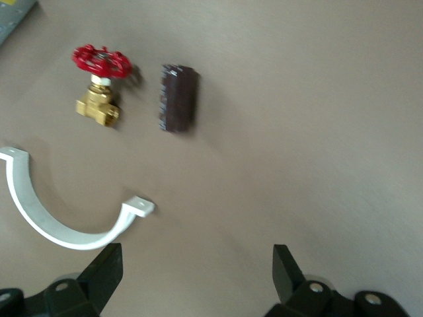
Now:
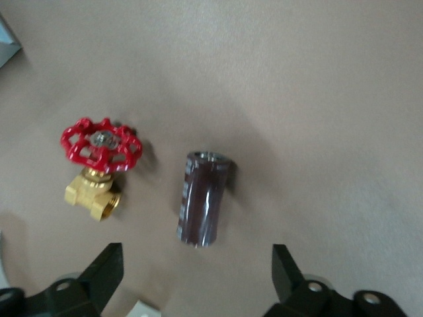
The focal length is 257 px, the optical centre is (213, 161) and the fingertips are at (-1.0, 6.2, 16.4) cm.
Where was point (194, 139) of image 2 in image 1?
[168, 60]
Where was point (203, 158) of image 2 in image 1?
[173, 67]
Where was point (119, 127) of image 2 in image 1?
[114, 52]
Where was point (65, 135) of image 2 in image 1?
[75, 53]
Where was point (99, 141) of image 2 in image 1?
[100, 57]
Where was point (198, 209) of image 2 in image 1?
[173, 103]
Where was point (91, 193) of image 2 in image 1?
[96, 102]
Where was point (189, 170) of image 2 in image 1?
[164, 75]
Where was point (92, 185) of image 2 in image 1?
[96, 95]
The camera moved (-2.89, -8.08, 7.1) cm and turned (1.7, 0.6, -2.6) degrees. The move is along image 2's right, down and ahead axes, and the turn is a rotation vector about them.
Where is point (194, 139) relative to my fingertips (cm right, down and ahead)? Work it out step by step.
Match in image 1: (168, 60)
Lens distortion: small
Without the rotation = (168, 60) rotated by (-1.7, -0.6, 2.6) degrees = (170, 67)
Shift in y = 67 - 139 = -72 px
Pixels from centre = 67 - 161 = -94 px
Depth = (focal length * move down - pixels from centre * move ahead) / shift = (257 * (-8.08) - (-94) * 7.1) / (-72) = (-2076.56 - (-667.4)) / (-72) = -1409.16 / (-72) = 19.6 cm
Right of the camera = (x - centre x) * depth / focal length = (194 - 213) * 19.6 / 257 = -1.4 cm
Down from the camera = (y - centre y) * depth / focal length = (139 - 161) * 19.6 / 257 = -1.7 cm
From the fingertips = (right, down, depth) - fingertips = (-1.4, -1.7, 19.6) - (-1.0, 6.2, 16.4) = (-0.4, -7.9, 3.2) cm
Would the fingertips close on that exact spot? no
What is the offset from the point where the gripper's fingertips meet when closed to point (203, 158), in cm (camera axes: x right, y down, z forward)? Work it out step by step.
Match in image 1: (173, 67)
Lens distortion: small
Without the rotation = (173, 67) rotated by (-1.7, -0.6, 2.6) degrees = (175, 74)
Shift in y = 74 - 158 = -84 px
Pixels from centre = 74 - 161 = -87 px
Depth = (focal length * move down - pixels from centre * move ahead) / shift = (257 * (-8.08) - (-87) * 7.1) / (-84) = (-2076.56 - (-617.7)) / (-84) = -1458.86 / (-84) = 17.4 cm
Right of the camera = (x - centre x) * depth / focal length = (203 - 213) * 17.4 / 257 = -0.7 cm
Down from the camera = (y - centre y) * depth / focal length = (158 - 161) * 17.4 / 257 = -0.2 cm
From the fingertips = (right, down, depth) - fingertips = (-0.7, -0.2, 17.4) - (-1.0, 6.2, 16.4) = (0.3, -6.4, 1.0) cm
Would the fingertips close on that exact spot? no
